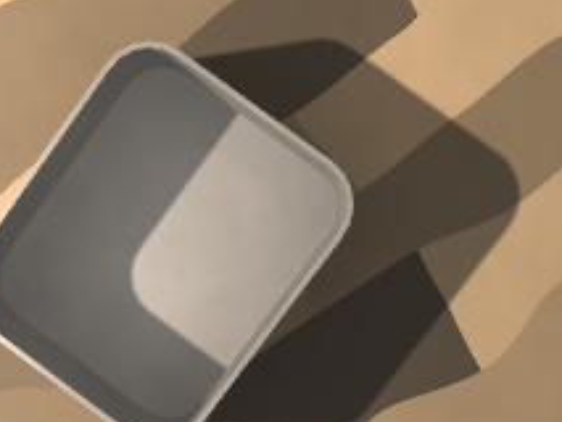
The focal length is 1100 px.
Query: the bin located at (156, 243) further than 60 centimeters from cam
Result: No.
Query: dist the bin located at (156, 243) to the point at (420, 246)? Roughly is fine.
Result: Straight-line distance, the bin located at (156, 243) to the point at (420, 246): 12 centimeters.
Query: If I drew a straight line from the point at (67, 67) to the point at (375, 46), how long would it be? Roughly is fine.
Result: Taking depth into account, the point at (67, 67) and the point at (375, 46) are 14 centimeters apart.
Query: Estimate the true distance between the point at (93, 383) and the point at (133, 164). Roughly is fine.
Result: Going straight from the point at (93, 383) to the point at (133, 164) covers 10 centimeters.
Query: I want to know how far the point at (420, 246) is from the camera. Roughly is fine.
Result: The distance from the camera to the point at (420, 246) is 49 centimeters.
